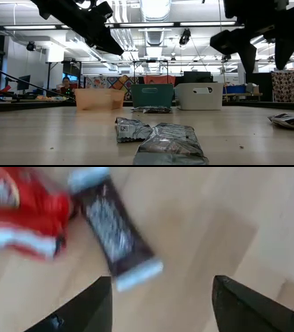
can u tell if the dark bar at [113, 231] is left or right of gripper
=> Left.
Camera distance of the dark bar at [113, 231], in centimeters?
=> 17.1 centimeters.
